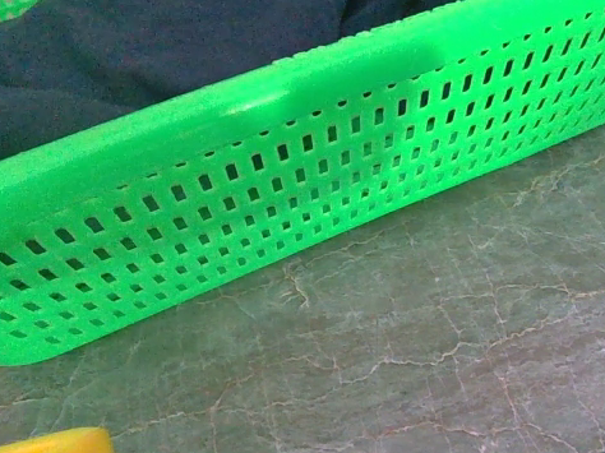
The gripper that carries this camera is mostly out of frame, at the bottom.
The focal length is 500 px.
[request] Please find the distance between the navy cloth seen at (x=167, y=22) and the gripper's fingertips. Answer in m.
[reply] 0.173 m.
[request] Seen from my wrist camera, is the green basket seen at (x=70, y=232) above or below my line, and how far? Answer in m.
[reply] Up 0.022 m.
[request] lateral delta fingertips to the green basket
Answer in m.
[reply] Left 0.072 m.
